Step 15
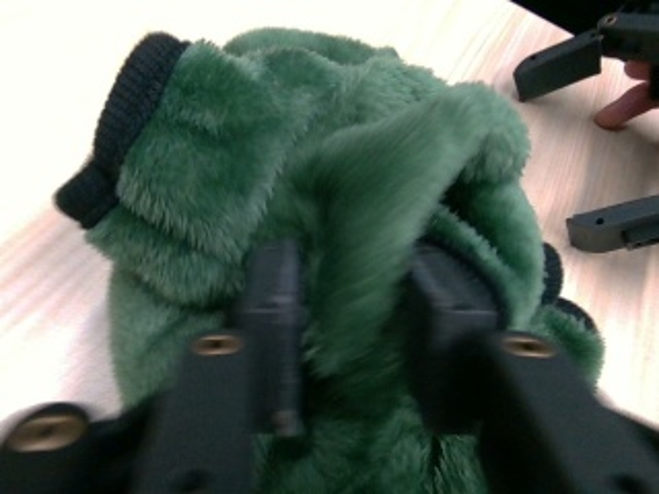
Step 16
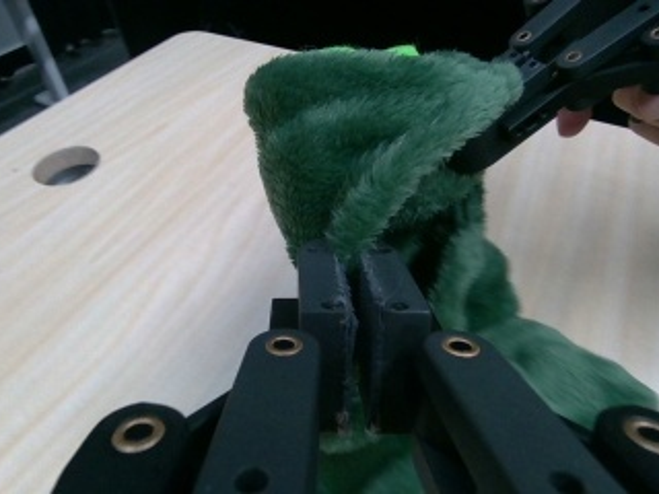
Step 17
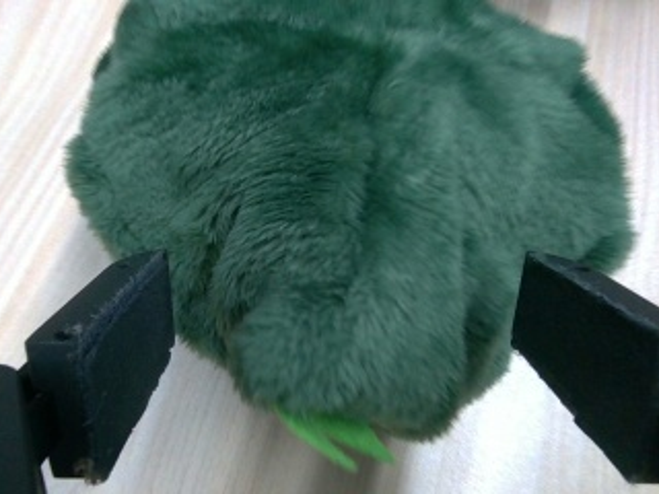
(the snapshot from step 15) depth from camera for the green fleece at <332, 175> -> approx. 97 millimeters
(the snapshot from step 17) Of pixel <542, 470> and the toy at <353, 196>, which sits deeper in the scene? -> pixel <542, 470>
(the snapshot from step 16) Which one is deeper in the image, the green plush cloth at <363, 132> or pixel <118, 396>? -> pixel <118, 396>
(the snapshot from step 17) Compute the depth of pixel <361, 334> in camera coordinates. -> approx. 96 millimeters
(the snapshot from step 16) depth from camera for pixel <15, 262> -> approx. 267 millimeters
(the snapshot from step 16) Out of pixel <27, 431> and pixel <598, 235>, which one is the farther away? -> pixel <598, 235>
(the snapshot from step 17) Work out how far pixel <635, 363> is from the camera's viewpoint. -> approx. 69 millimeters
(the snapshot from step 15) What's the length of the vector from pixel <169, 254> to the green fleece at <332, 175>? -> approx. 39 millimeters
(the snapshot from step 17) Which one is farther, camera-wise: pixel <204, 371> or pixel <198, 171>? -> pixel <204, 371>
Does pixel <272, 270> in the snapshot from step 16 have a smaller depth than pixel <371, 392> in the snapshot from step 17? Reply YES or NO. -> NO
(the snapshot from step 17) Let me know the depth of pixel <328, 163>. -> approx. 108 millimeters
